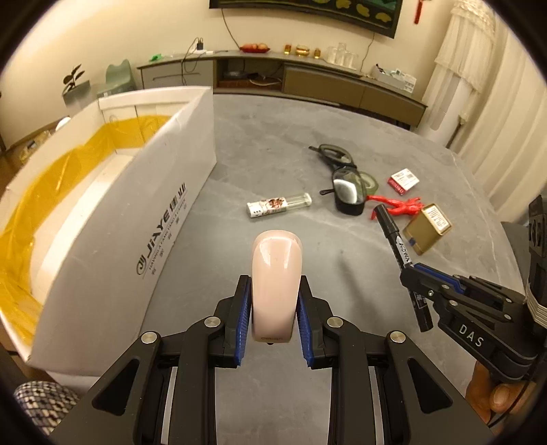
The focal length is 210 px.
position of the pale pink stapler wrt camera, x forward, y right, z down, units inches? 3.8, 0.1, 0.4
